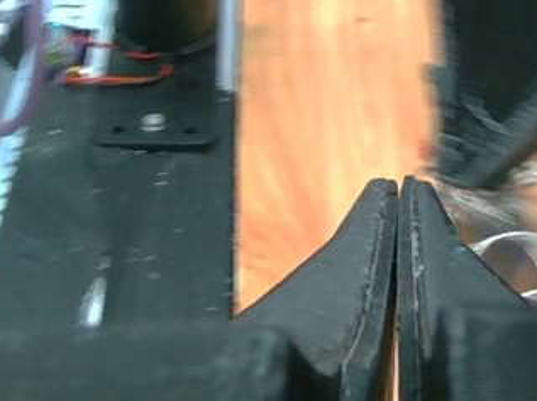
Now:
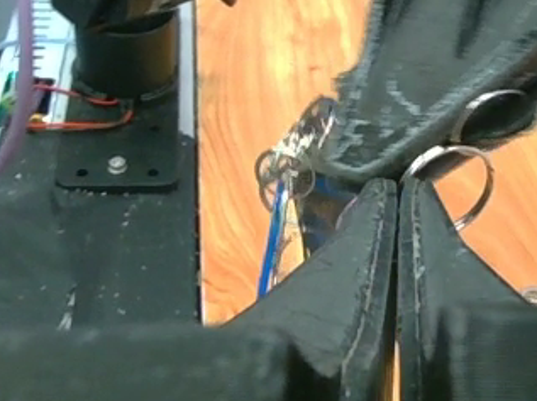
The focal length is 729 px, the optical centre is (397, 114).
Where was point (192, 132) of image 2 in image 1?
[231, 88]
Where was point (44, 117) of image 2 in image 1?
[83, 70]
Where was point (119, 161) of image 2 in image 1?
[156, 118]
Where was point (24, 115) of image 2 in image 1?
[62, 68]
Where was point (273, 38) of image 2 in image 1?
out of view
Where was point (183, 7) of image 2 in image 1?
out of view
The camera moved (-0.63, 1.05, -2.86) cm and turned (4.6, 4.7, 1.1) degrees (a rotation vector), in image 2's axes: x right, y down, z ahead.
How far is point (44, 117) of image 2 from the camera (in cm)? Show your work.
Same point in image 1: (83, 70)
Lens distortion: small
Corrected for the turn = (83, 70) rotated by (-4.6, -4.7, -1.1) degrees = (10, 135)
Shift in x = 10 - 44 = -34 px
Pixels from centre = 10 - 397 = -387 px
Depth = (focal length * move right - pixels from centre * move ahead) / shift = (729 * (-0.63) - (-387) * (-2.86)) / (-34) = (-459.27 - 1106.82) / (-34) = -1566.09 / (-34) = 46.1 cm
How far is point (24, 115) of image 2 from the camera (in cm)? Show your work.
Same point in image 1: (62, 68)
Lens distortion: small
Corrected for the turn = (62, 68) rotated by (-4.6, -4.7, -1.1) degrees = (-13, 133)
Shift in x = -13 - 24 = -37 px
Pixels from centre = -13 - 397 = -410 px
Depth = (focal length * move right - pixels from centre * move ahead) / shift = (729 * (-0.63) - (-410) * (-2.86)) / (-37) = (-459.27 - 1172.6) / (-37) = -1631.87 / (-37) = 44.1 cm
